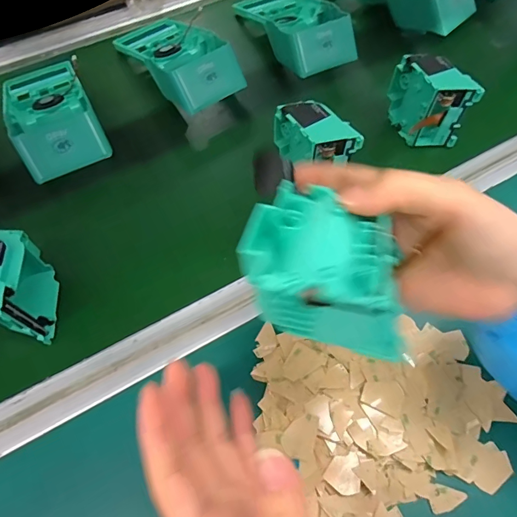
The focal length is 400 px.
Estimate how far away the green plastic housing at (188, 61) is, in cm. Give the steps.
Edge pixels: (113, 41), (246, 85)
Physical span ≈ 16.2 cm
Span in the image = sqrt((246 - 113)^2 + (85 - 41)^2) = 140 px
Distance = focal length * physical span / span in the image = 400 * 16.2 / 140 = 46.3 cm
